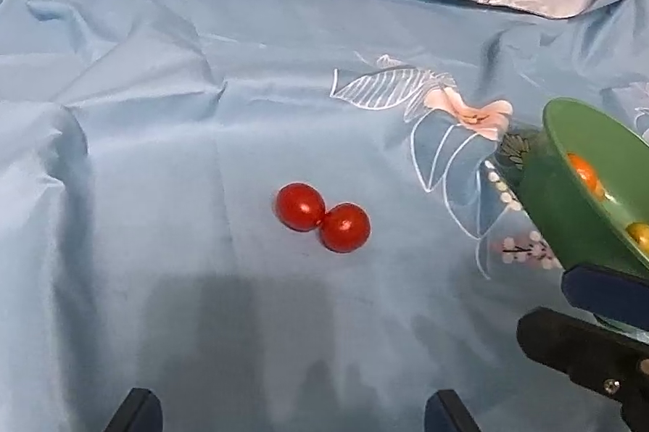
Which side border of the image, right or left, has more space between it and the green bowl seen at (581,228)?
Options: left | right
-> left
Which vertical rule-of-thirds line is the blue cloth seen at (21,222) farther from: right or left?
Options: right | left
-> right
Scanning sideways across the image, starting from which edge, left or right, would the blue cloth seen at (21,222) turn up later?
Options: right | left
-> right
